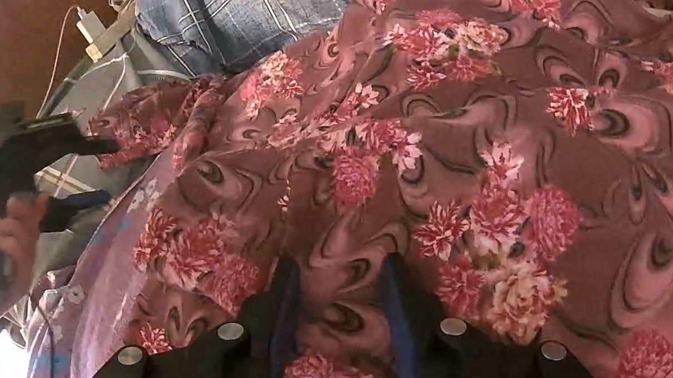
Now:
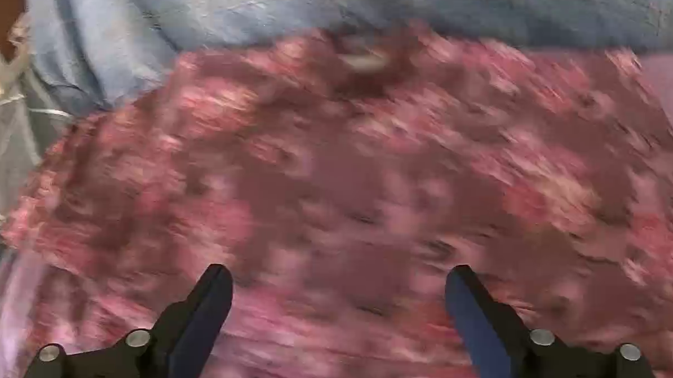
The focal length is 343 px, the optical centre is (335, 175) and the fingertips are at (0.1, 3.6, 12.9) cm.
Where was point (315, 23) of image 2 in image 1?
out of view
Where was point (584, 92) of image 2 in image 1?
out of view
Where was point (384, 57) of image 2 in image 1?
[660, 9]
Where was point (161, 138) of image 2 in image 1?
[343, 90]
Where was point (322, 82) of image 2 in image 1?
[593, 27]
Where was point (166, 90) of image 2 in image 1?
[339, 33]
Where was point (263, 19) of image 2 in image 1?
out of view
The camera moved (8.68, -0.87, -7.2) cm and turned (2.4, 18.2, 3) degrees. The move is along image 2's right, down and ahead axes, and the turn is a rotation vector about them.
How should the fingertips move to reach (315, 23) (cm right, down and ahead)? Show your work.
Match in image 1: out of view, so can't triangulate
Depth ~ 28.9 cm
Right of the camera ~ -1.8 cm
Down from the camera ~ -13.8 cm
Offset = (right, down, depth) - fingertips = (-1.8, -13.8, 28.9) - (0.1, 3.6, 12.9) = (-1.9, -17.4, 16.0) cm
Between the fingers? no
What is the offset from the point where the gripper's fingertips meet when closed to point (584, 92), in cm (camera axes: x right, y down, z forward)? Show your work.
Match in image 1: out of view, so can't triangulate
Depth ~ 15.7 cm
Right of the camera ~ 14.7 cm
Down from the camera ~ -4.8 cm
Offset = (right, down, depth) - fingertips = (14.7, -4.8, 15.7) - (0.1, 3.6, 12.9) = (14.6, -8.4, 2.8) cm
Between the fingers? no
